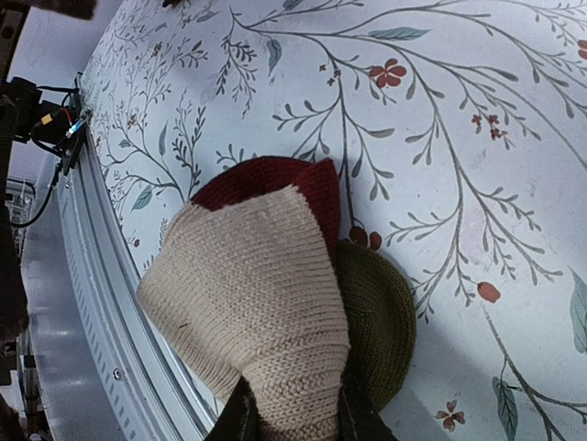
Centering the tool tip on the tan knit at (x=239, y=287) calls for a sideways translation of 1.6 centimeters to the left.
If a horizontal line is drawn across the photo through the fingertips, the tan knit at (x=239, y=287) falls above it.
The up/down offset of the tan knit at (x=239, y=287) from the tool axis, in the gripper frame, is 3.6 centimeters up.
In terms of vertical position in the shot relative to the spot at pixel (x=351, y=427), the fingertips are further up.
